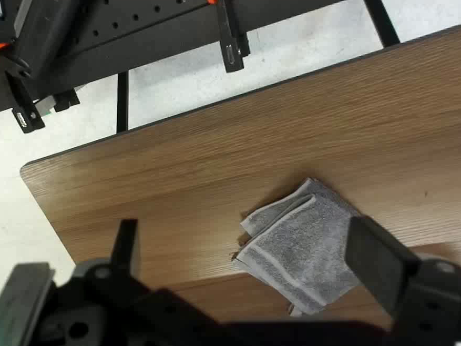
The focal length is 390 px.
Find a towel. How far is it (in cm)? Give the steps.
Position in the image: (291, 255)
Endpoints: (260, 208), (355, 285)
Size in the image = sqrt((355 - 260)^2 + (285 - 208)^2) = 122 px
Real size: about 19.3 cm
Depth = focal length * real size / size in the image = 390 * 19.3 / 122 = 61.7 cm
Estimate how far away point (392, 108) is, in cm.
46.2
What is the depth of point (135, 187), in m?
0.601
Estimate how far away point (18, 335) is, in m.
0.087
